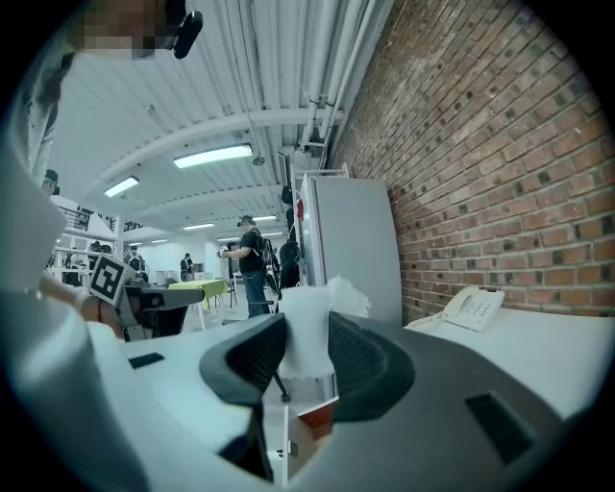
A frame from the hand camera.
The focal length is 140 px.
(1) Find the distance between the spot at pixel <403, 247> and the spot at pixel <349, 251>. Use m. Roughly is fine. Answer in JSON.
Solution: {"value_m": 0.40}
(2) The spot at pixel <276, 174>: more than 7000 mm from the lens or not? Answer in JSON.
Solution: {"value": false}
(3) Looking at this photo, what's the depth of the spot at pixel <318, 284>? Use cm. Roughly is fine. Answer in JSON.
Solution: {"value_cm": 73}
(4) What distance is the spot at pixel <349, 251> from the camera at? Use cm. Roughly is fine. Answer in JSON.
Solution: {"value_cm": 77}
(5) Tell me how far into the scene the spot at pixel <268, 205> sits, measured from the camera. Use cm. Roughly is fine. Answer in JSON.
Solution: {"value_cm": 376}
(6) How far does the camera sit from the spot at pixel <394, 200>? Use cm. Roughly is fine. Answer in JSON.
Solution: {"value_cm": 88}
